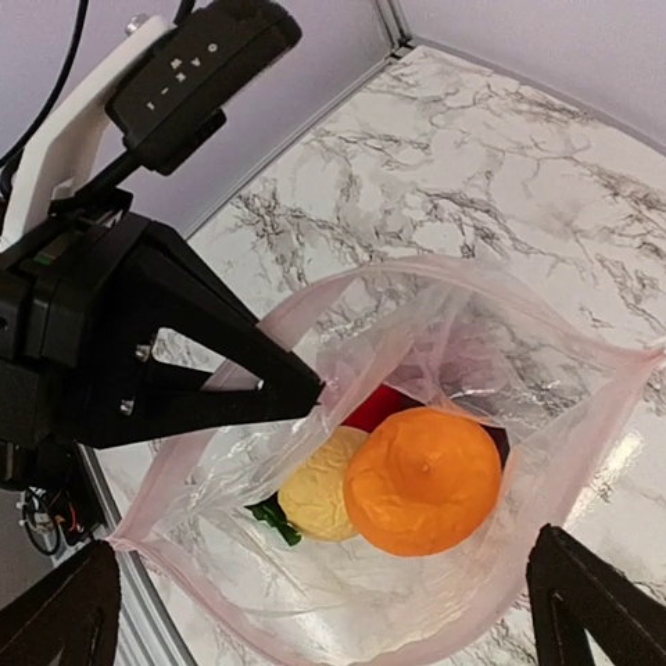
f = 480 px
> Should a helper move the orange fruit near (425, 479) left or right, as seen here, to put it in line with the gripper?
Left.
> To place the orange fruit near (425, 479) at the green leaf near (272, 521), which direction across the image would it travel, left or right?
Left.
